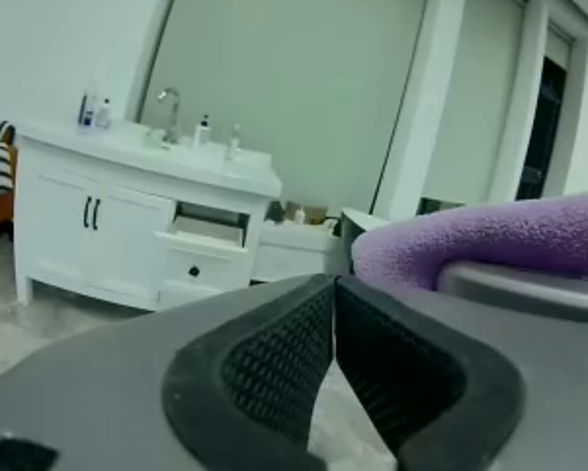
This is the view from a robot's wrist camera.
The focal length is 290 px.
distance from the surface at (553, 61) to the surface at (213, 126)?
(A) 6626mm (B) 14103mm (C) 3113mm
(C) 3113mm
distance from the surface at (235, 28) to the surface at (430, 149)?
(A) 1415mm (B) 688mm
(A) 1415mm
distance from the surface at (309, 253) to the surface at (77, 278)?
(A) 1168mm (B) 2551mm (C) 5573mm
(A) 1168mm
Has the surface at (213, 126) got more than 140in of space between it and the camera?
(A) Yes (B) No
(B) No
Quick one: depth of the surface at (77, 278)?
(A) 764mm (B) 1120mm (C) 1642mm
(B) 1120mm
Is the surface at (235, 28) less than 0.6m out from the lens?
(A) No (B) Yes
(A) No
